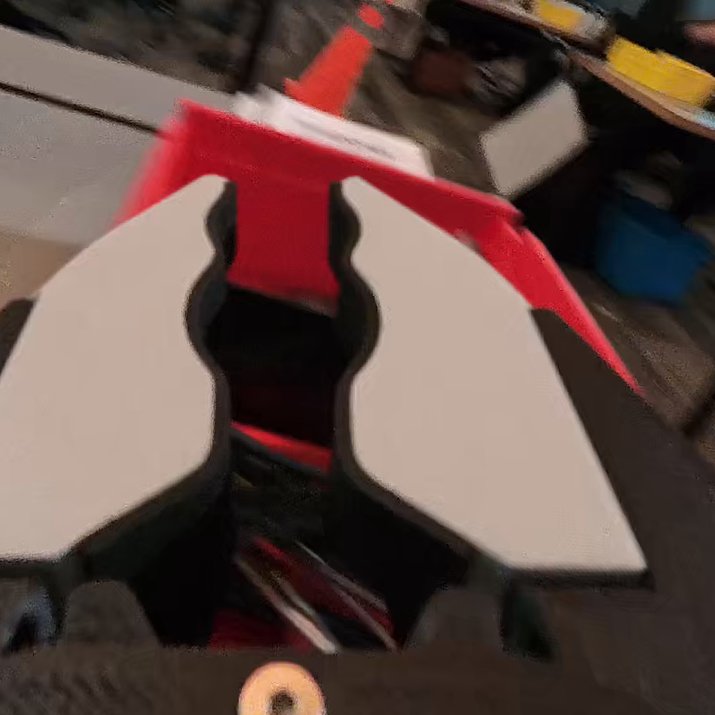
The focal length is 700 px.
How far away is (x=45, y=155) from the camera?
46.8cm

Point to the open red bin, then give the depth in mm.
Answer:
[264, 160], 388 mm

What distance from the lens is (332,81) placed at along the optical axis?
3.032 meters

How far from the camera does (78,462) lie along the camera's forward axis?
7.4cm

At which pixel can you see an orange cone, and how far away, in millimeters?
(340, 61), 3005 millimeters

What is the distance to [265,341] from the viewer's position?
0.296 metres

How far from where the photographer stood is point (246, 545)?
10.14 inches

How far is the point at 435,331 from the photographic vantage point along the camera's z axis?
0.094 m

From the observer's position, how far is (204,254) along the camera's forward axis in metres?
0.102

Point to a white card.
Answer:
[345, 128]
